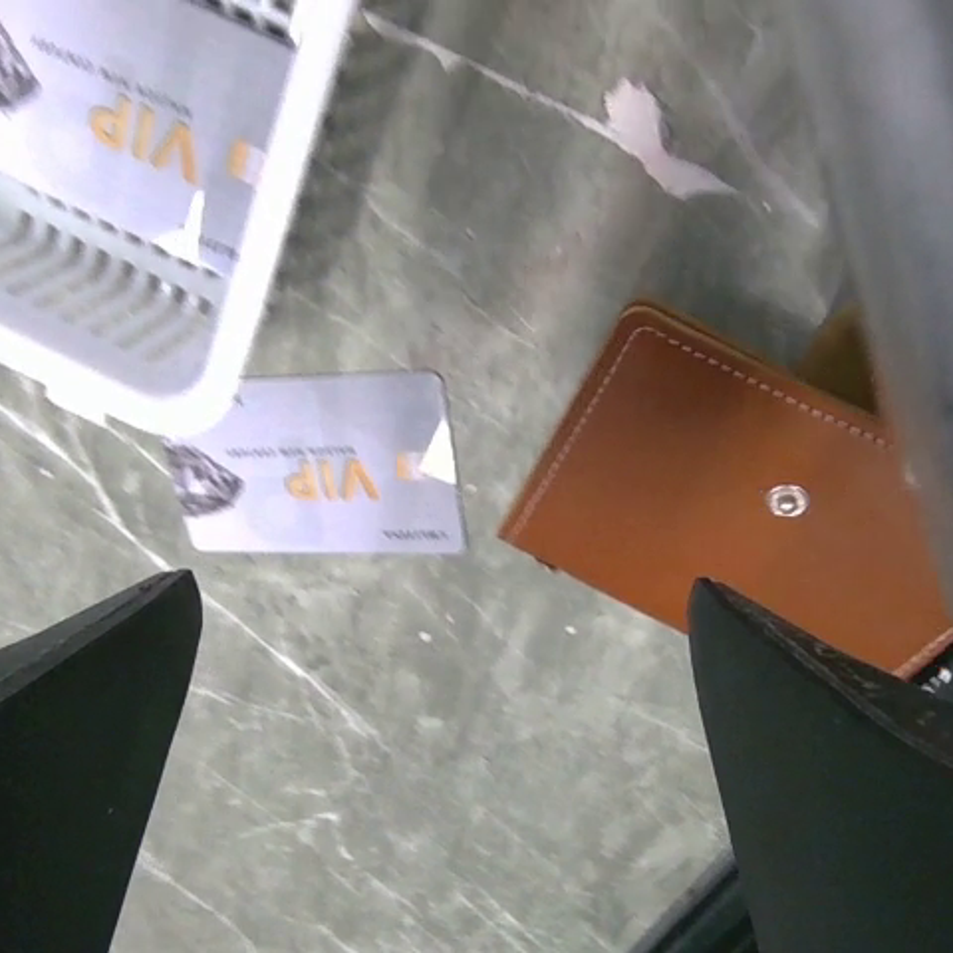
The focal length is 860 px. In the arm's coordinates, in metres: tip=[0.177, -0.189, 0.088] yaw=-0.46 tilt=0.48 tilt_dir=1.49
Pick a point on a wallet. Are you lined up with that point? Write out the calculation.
Wallet: pixel (719, 475)
Going straight down, the gripper lands at: (511, 418)
Error right in the image ~ 0.052 m
Error up in the image ~ -0.003 m
Image right, in the arm's axes = (cos(yaw), sin(yaw)) = (cos(-0.46), sin(-0.46)) = (0.896, -0.444)
Image up, in the arm's axes = (-sin(yaw), cos(yaw)) = (0.444, 0.896)
Move = error right * image right + error up * image up = 0.052 * (0.896, -0.444) + (-0.003) * (0.444, 0.896) = (0.045, -0.026) m
Goal = tip + move = (0.177, -0.189) + (0.045, -0.026) = (0.222, -0.215) m
Distance to move = sqrt(0.045**2 + (-0.026)**2) = 0.052 m
Lined up (within 0.02 m)? 0.052 >= 0.02, so no
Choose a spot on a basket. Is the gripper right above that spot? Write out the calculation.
Basket: pixel (22, 286)
Going straight down, the gripper lands at: (511, 418)
Error right in the image ~ -0.116 m
Error up in the image ~ 0.034 m
Image right, in the arm's axes = (cos(yaw), sin(yaw)) = (cos(-0.46), sin(-0.46)) = (0.896, -0.444)
Image up, in the arm's axes = (-sin(yaw), cos(yaw)) = (0.444, 0.896)
Move = error right * image right + error up * image up = -0.116 * (0.896, -0.444) + 0.034 * (0.444, 0.896) = (-0.089, 0.082) m
Goal = tip + move = (0.177, -0.189) + (-0.089, 0.082) = (0.088, -0.107) m
Distance to move = sqrt((-0.089)**2 + 0.082**2) = 0.121 m
Lined up (within 0.02 m)? 0.121 >= 0.02, so no
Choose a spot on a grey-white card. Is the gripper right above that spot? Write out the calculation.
Grey-white card: pixel (316, 475)
Going straight down, the gripper lands at: (511, 418)
Error right in the image ~ -0.054 m
Error up in the image ~ -0.021 m
Image right, in the arm's axes = (cos(yaw), sin(yaw)) = (cos(-0.46), sin(-0.46)) = (0.896, -0.444)
Image up, in the arm's axes = (-sin(yaw), cos(yaw)) = (0.444, 0.896)
Move = error right * image right + error up * image up = -0.054 * (0.896, -0.444) + (-0.021) * (0.444, 0.896) = (-0.058, 0.005) m
Goal = tip + move = (0.177, -0.189) + (-0.058, 0.005) = (0.119, -0.184) m
Distance to move = sqrt((-0.058)**2 + 0.005**2) = 0.058 m
Lined up (within 0.02 m)? 0.058 >= 0.02, so no
